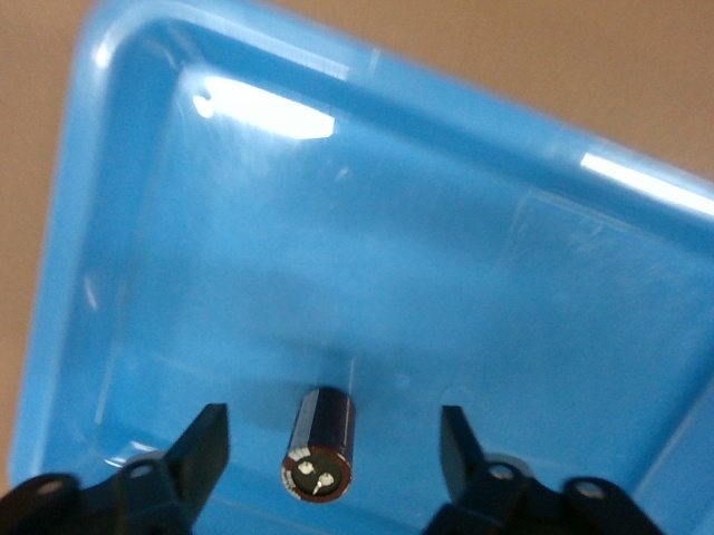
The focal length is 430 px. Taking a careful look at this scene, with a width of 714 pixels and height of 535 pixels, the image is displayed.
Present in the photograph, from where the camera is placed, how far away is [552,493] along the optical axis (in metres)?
0.109

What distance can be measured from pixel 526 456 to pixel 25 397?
24.8 cm

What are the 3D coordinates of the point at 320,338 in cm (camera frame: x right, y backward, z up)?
(-2.0, -21.3, -3.2)

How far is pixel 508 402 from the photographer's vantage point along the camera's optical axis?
0.221m

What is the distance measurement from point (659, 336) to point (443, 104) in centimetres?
15.6

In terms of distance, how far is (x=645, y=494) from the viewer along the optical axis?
0.228 metres

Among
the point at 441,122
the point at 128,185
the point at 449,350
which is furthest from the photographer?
the point at 449,350

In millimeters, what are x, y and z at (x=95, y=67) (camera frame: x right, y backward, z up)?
(-96, -155, 74)

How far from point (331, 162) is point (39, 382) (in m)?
0.165

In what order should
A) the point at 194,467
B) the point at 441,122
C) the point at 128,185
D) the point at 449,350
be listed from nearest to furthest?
1. the point at 194,467
2. the point at 441,122
3. the point at 128,185
4. the point at 449,350

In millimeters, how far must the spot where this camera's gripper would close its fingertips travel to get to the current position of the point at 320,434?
23

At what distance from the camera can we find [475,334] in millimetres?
211

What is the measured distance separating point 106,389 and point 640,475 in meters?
0.286

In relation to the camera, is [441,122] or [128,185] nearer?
[441,122]

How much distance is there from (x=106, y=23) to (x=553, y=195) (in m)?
0.187

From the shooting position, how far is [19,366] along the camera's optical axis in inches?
8.81

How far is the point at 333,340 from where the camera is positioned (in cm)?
21.3

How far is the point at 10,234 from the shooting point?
204mm

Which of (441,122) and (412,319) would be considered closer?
(441,122)

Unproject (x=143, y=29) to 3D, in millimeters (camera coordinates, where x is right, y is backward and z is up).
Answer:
(-78, -154, 87)

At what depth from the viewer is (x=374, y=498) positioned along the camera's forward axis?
240 millimetres

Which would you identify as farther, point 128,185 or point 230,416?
point 230,416

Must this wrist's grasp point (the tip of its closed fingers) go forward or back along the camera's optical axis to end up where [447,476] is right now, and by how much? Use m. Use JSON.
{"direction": "back", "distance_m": 0.025}

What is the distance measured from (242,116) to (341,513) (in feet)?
0.706

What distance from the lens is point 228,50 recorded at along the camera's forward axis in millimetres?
163

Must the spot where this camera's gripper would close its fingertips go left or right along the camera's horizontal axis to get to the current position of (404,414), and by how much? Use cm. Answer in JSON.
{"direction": "right", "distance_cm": 3.3}

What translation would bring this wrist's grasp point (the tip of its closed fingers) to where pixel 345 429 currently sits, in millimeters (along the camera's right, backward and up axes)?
(3, -32, -9)
